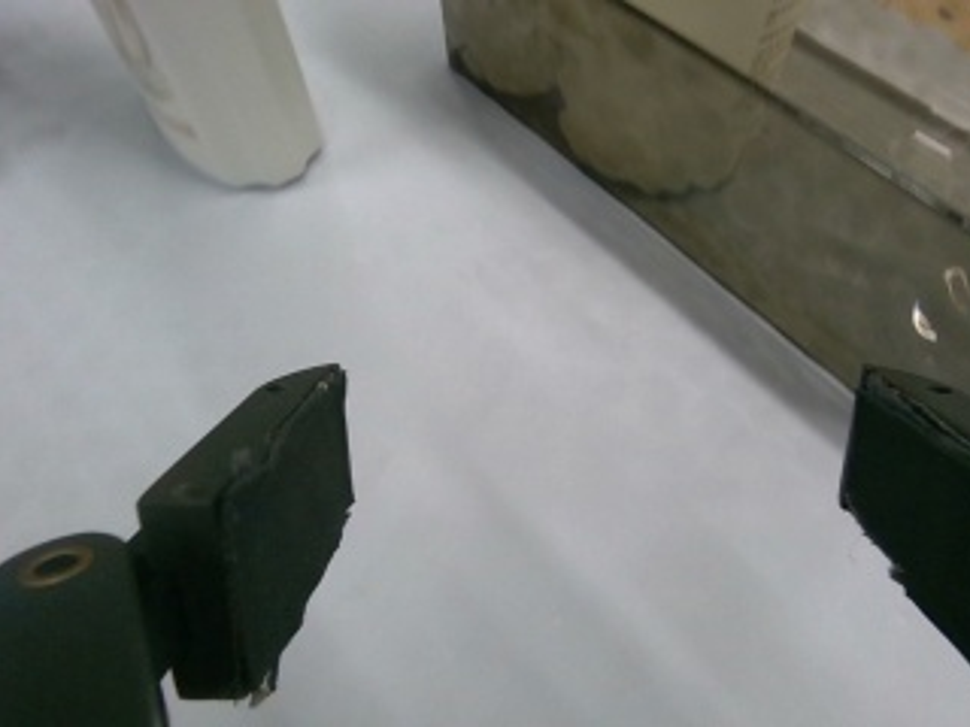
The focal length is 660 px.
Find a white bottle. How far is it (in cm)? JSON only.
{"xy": [207, 53], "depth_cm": 21.1}
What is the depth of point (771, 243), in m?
0.202
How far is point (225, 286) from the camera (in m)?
0.234
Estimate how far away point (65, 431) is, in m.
0.204
